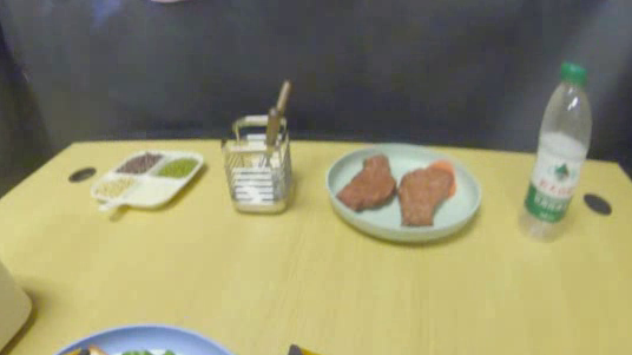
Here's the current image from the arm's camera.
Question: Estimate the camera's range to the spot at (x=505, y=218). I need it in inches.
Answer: Roughly 18.6 in

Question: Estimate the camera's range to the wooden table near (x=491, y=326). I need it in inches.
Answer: Roughly 12.5 in

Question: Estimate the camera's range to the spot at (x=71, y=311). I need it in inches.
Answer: Roughly 12.9 in

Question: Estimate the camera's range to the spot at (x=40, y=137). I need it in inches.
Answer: Roughly 32.6 in

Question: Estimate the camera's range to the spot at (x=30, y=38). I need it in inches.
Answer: Roughly 27.2 in

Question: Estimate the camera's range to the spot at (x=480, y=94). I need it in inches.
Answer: Roughly 26.1 in

